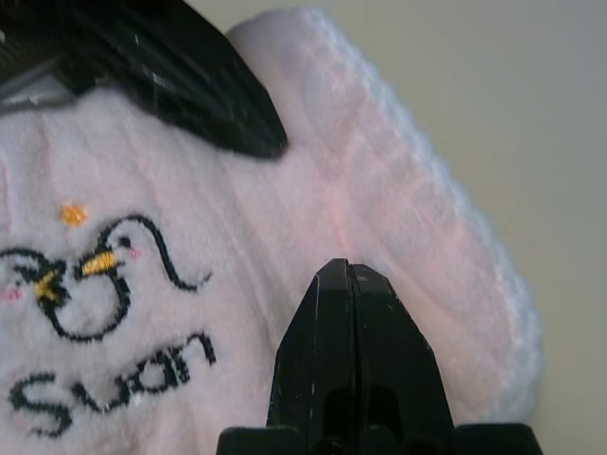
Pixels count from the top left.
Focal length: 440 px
How far does point column 73, row 36 sit from the towel at column 317, row 196?
1. 9.5 cm
2. 5.3 cm
3. 1.7 cm
4. 3.0 cm
1
Quick one: point column 73, row 36 or point column 481, row 297, which is farther out from the camera?
1. point column 481, row 297
2. point column 73, row 36
2
hey which is further back, point column 435, row 238 or point column 333, row 119
1. point column 333, row 119
2. point column 435, row 238
1
